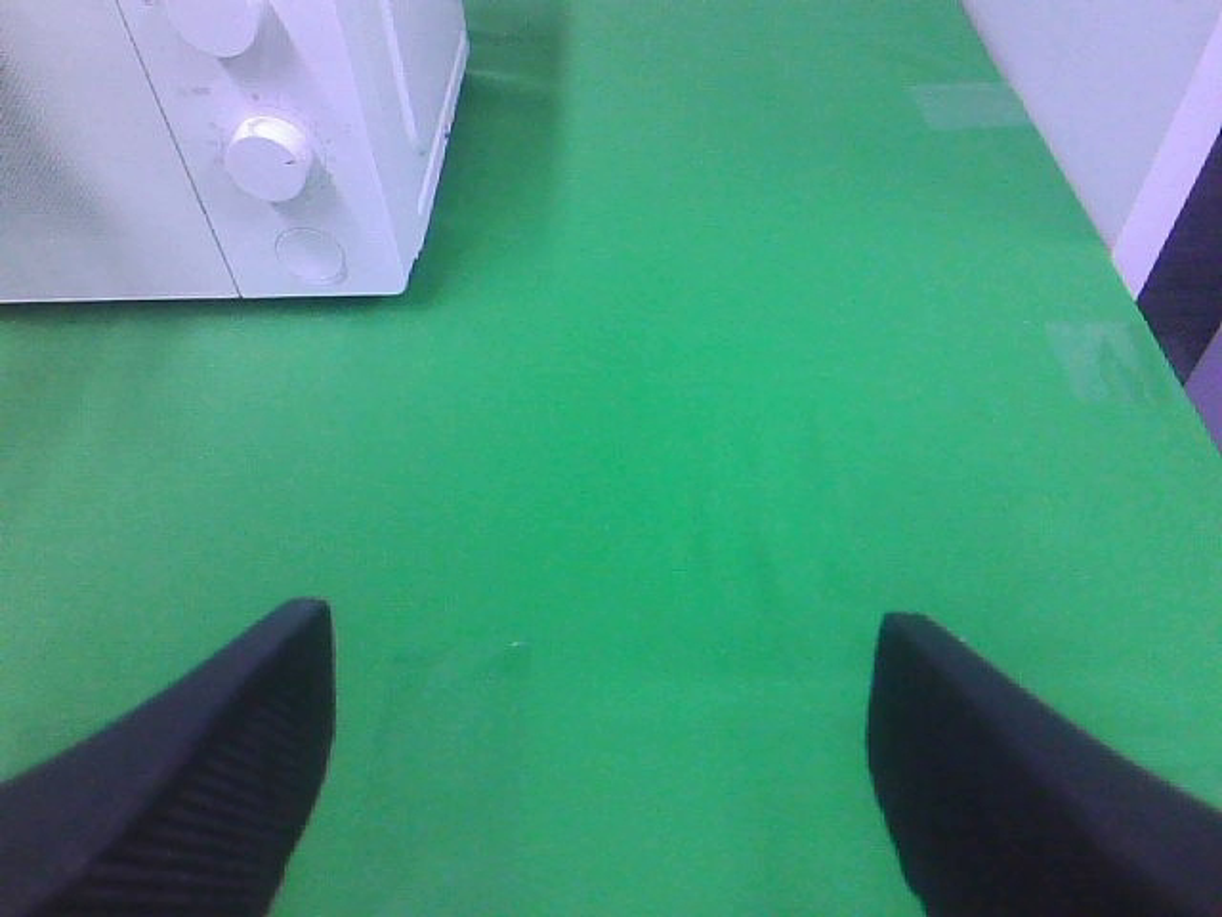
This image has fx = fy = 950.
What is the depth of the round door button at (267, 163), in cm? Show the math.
Actual size ~ 3.8 cm
Edge pixels: (252, 195), (288, 123)
Size in pixels = sqrt((288 - 252)**2 + (195 - 123)**2) = 80 px
Distance from the camera = focal length * actual size / size in pixels = 950 * 3.8 / 80 = 45.1 cm
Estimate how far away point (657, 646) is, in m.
0.393
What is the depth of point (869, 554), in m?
0.421
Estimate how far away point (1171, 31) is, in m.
0.503
